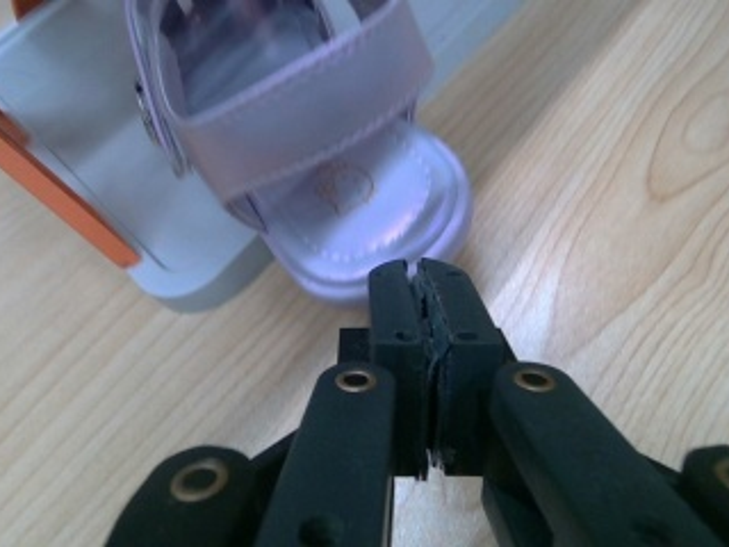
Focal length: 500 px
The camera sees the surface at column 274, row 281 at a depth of 0.161 m.
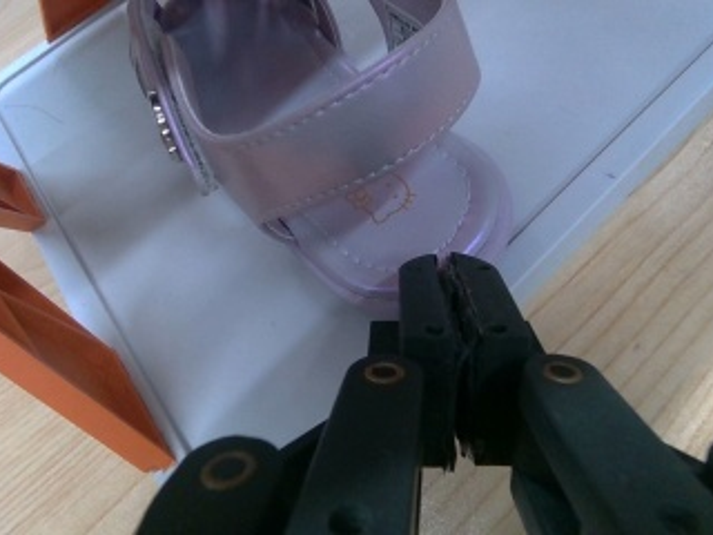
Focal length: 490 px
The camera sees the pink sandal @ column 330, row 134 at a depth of 0.079 m.
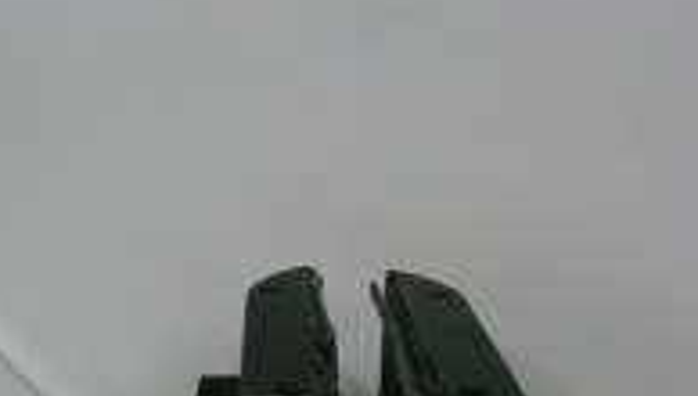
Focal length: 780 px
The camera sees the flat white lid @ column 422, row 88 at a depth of 0.169 m.
